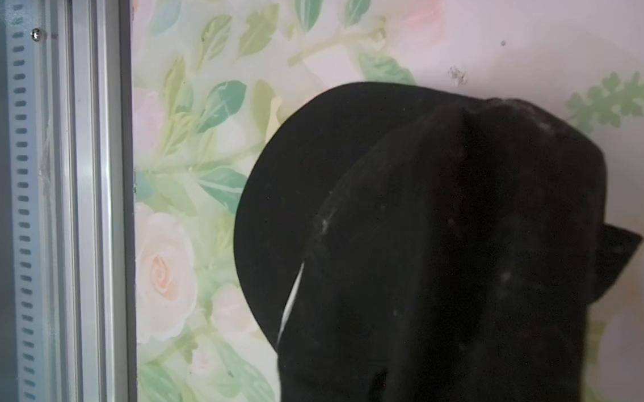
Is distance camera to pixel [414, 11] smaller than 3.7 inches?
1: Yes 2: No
2
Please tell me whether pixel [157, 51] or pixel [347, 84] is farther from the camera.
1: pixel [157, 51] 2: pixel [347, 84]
1
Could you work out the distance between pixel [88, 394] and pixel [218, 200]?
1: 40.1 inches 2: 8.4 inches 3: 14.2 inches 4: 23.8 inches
2
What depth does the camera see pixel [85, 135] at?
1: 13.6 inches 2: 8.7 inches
1
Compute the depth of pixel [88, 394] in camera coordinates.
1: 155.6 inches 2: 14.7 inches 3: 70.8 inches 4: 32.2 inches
2
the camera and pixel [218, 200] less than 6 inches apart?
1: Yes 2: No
2
